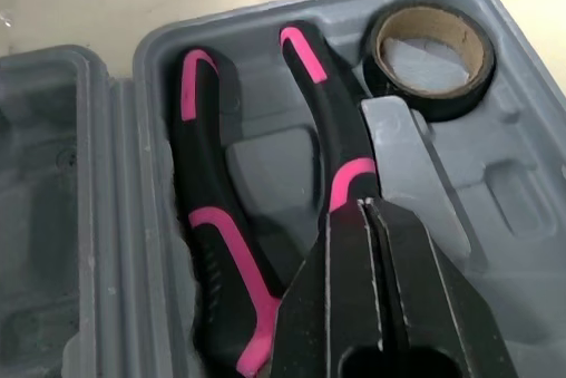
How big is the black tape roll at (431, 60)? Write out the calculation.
True size ≈ 4.0 cm
Opposite edges: (371, 33), (488, 85)
Apparent size = √((488 - 371)² + (85 - 33)²) = 128 px
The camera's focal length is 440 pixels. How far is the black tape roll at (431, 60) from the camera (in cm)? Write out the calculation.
Depth = focal length × true size / apparent size = 440 × 4.0 / 128 = 13.8 cm
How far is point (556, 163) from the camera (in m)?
0.12
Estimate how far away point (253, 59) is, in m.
0.14
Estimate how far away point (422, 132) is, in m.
0.13
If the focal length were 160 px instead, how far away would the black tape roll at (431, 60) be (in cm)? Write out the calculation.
Depth = focal length × true size / apparent size = 160 × 4.0 / 128 = 5.0 cm
